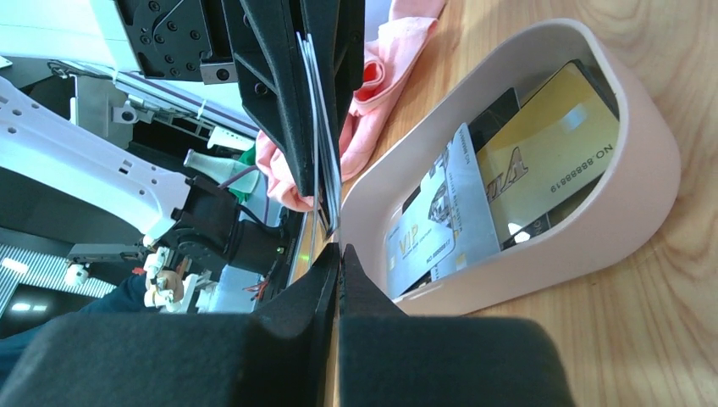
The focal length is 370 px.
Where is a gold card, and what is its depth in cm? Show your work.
Pixel: (547, 154)
Endpoints: (486, 194), (604, 103)
Span in pixels = sqrt((604 - 486)**2 + (194 - 103)**2) = 149 px
True span ~ 5.7 cm
Depth = focal length * true span / span in pixels = 370 * 5.7 / 149 = 14.2 cm
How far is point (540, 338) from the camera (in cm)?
3.3
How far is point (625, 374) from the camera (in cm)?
12.0
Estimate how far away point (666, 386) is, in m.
0.110
